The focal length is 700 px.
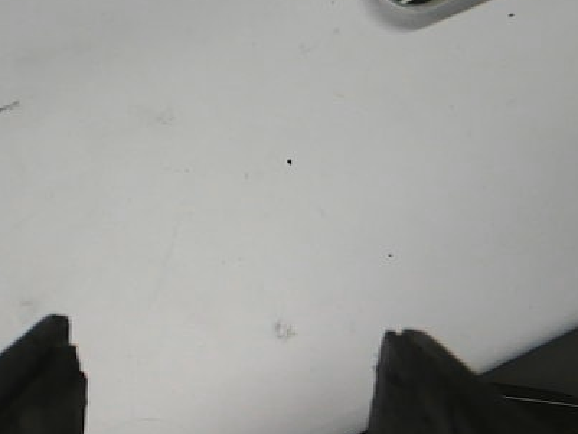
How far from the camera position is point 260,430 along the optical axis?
1.009 feet

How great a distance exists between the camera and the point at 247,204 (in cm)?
33.5

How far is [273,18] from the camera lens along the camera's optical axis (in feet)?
1.188

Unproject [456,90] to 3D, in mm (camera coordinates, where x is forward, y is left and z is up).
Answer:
(358, -83, 63)

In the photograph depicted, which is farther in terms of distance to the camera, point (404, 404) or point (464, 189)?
point (464, 189)

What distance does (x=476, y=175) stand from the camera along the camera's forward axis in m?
0.347

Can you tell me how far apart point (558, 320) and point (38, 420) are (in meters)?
0.282

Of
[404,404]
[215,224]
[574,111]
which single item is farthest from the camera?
[574,111]

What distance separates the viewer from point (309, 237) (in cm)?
33.3

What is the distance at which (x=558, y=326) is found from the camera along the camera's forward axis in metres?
0.330

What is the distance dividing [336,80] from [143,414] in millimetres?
184

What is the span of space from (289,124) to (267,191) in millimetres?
36

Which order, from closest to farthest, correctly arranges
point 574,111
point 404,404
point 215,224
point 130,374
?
point 404,404 → point 130,374 → point 215,224 → point 574,111

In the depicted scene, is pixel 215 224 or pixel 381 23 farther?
pixel 381 23

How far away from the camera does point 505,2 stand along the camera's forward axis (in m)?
0.373

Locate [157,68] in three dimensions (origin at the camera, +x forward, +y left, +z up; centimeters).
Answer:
(35.0, 6.6, 7.4)

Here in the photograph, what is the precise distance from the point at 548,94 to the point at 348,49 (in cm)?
10.1

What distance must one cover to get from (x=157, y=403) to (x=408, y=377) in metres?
0.220

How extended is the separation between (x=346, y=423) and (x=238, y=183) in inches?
4.69

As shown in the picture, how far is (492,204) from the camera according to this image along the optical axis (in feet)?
1.127

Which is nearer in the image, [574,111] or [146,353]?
[146,353]

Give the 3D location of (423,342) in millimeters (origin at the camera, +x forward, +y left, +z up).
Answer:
(112, -21, -19)

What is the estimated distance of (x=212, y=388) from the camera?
31.1 centimetres
